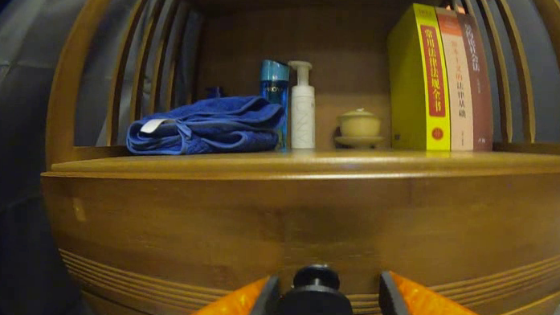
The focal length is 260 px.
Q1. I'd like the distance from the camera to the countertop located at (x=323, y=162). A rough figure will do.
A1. 16 cm

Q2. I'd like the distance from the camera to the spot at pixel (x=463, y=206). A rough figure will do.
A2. 14 cm

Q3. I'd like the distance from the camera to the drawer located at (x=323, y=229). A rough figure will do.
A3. 15 cm

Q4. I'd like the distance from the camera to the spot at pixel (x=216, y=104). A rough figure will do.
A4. 33 cm

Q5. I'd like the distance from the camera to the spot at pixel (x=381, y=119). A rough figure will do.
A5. 50 cm

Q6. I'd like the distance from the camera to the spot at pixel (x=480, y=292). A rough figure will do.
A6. 13 cm

